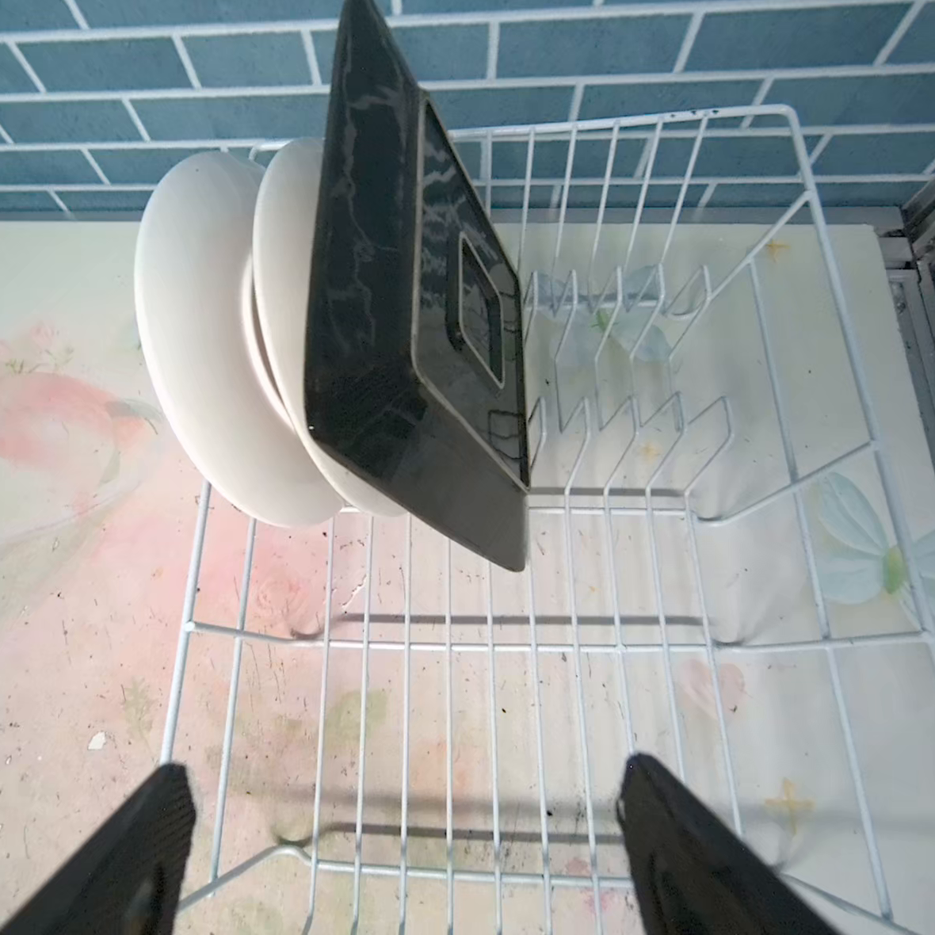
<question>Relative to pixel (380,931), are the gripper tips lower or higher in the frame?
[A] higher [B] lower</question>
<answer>A</answer>
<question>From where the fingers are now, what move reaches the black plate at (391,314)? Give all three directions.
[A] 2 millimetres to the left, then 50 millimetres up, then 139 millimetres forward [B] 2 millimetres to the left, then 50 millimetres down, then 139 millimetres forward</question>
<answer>A</answer>
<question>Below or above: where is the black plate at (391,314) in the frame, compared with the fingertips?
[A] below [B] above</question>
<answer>B</answer>
